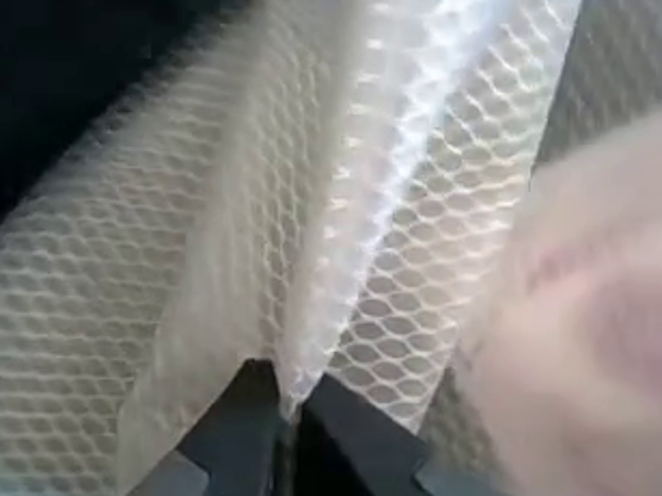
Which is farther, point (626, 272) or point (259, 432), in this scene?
point (626, 272)

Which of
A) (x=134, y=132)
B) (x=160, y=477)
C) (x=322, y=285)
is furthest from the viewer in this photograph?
(x=134, y=132)

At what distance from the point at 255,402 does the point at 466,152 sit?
59 millimetres

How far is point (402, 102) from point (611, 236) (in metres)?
0.072

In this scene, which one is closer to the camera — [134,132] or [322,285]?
[322,285]

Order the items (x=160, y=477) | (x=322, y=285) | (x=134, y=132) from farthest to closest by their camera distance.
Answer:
(x=134, y=132), (x=322, y=285), (x=160, y=477)

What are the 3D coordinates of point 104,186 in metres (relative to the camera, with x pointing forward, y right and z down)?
(0.141, -0.047, -0.013)

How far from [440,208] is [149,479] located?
0.236 ft

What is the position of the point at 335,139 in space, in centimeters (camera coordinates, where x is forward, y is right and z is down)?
(10.5, 0.0, -1.6)

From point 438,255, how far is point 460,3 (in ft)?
0.129

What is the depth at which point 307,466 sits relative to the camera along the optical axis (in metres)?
0.086

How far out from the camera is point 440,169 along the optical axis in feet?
0.396

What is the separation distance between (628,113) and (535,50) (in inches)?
1.78

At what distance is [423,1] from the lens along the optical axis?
10.9cm

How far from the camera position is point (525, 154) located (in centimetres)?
12.5

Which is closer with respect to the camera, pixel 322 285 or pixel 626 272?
pixel 322 285

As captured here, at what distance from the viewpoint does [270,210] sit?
0.123 metres

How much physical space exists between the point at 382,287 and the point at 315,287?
2.0 cm

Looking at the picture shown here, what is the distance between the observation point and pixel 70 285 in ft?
0.437

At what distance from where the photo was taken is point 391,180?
10.5 cm

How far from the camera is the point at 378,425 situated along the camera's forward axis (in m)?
0.081

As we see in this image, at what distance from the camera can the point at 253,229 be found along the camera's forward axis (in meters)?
0.122

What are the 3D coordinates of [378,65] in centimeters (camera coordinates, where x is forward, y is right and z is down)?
(10.7, 0.6, -2.7)
